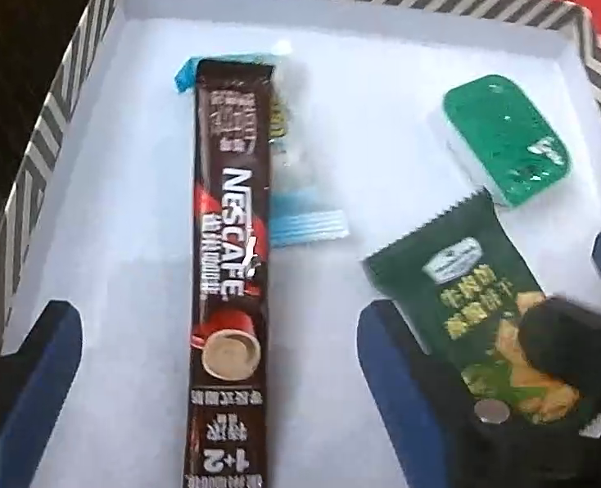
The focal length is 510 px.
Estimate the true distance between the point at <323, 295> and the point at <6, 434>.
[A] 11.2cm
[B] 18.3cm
A
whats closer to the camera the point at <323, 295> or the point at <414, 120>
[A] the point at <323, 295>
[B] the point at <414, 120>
A
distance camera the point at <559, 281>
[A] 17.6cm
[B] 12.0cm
A
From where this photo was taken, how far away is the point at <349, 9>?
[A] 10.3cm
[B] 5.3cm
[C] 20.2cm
C
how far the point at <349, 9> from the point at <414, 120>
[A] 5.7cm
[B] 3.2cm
A
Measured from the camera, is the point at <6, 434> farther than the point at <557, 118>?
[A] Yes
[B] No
B
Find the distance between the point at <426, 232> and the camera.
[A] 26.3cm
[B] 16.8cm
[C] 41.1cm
B
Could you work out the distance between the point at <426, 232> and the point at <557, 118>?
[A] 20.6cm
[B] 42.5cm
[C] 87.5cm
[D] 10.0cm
D
